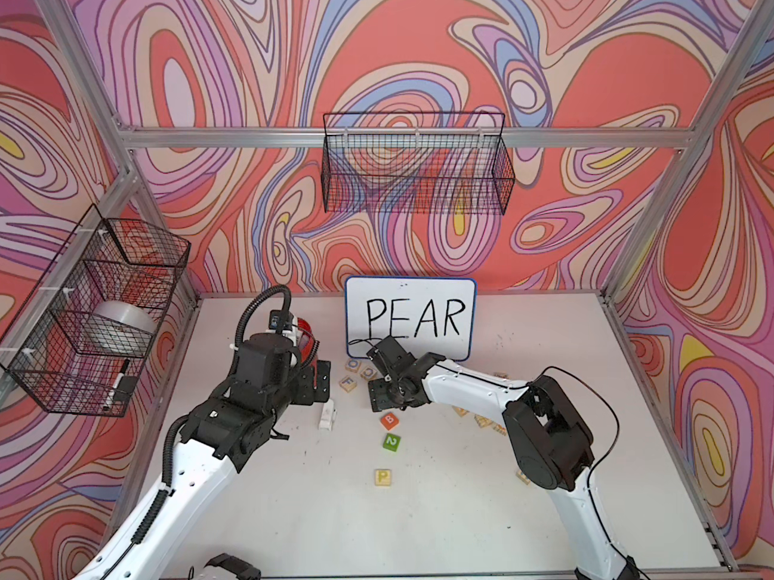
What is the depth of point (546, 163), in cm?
98.8
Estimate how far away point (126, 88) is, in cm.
84.6
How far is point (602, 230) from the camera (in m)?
1.124
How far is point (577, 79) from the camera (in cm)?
85.4
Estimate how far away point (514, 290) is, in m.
1.265
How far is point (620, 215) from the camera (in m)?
1.085
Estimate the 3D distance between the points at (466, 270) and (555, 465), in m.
0.742
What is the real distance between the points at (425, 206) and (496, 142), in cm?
23.4
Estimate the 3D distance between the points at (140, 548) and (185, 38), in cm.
83.9
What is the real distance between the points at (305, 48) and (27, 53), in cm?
44.9
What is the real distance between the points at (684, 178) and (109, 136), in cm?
121.9
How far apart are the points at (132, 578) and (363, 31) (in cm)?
89.1
